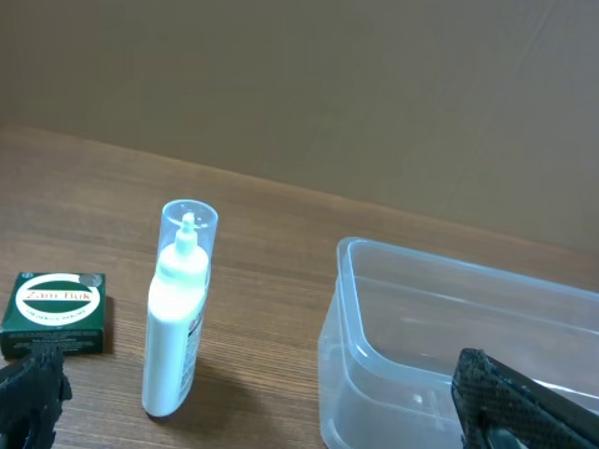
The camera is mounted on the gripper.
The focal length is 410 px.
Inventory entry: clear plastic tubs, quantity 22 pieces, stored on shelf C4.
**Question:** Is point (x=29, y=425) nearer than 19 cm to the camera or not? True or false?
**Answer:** true

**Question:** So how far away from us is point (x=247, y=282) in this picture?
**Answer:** 39 cm

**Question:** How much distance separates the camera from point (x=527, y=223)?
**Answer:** 66 cm

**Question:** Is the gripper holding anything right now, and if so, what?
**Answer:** No, the gripper doesn't appear to be holding anything.

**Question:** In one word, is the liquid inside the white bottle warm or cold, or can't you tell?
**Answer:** Unknown

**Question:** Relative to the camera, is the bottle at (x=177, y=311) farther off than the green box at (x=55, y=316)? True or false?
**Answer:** false

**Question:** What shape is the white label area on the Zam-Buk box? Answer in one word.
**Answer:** Oval

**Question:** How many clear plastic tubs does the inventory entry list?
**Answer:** The entry lists 22 clear plastic tubs.

